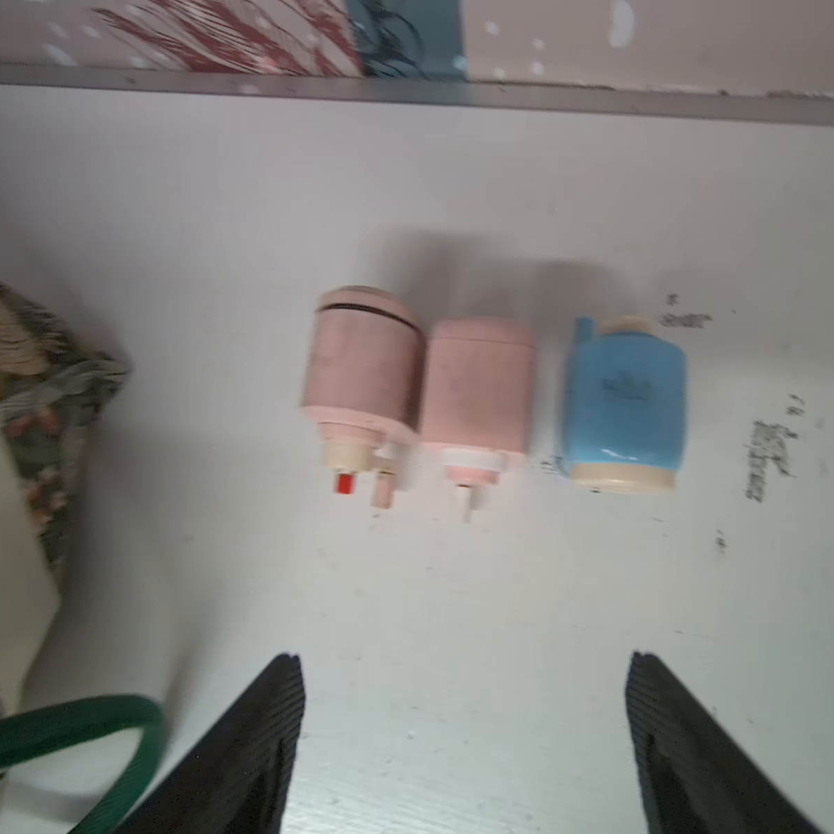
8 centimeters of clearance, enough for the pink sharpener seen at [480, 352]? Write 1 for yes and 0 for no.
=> 1
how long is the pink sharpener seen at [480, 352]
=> 11.2 centimeters
